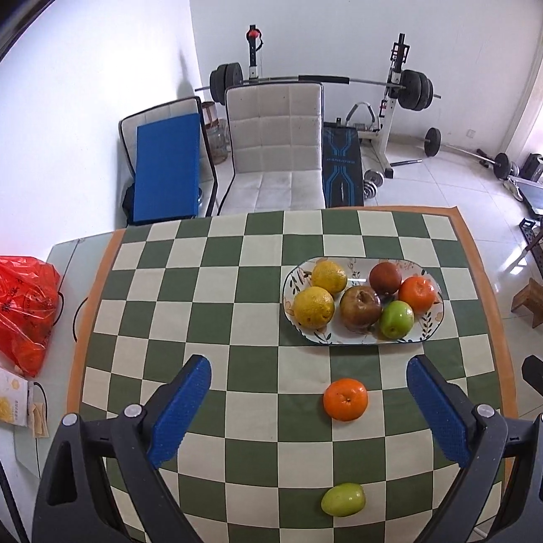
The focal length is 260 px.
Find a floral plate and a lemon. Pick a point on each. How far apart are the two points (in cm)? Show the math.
Floral plate: pixel (333, 334), depth: about 38.2 cm
Lemon: pixel (313, 304), depth: about 35.0 cm
Offset across the image: about 5.9 cm
Depth offset = 38.2 - 35.0 = 3.2 cm
Distance = sqrt(offset across the image^2 + depth offset^2) = sqrt(5.9^2 + 3.2^2) = 6.7 cm
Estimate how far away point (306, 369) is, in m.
0.367
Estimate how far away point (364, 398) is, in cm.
30.9
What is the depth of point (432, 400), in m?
0.085
